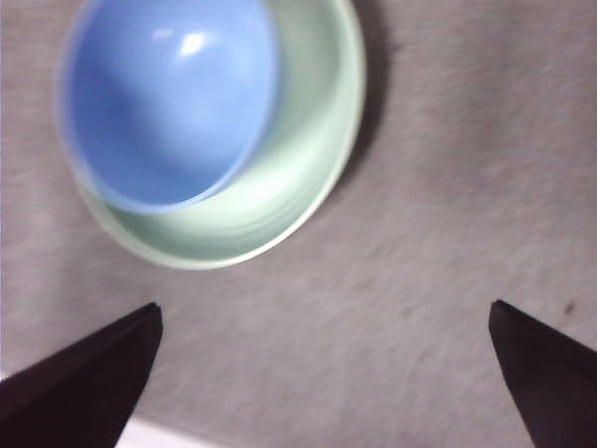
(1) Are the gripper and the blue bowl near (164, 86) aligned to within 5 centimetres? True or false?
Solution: false
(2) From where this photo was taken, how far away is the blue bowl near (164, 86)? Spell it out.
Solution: thirty centimetres
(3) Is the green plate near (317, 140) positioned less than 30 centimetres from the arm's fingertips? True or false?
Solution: true
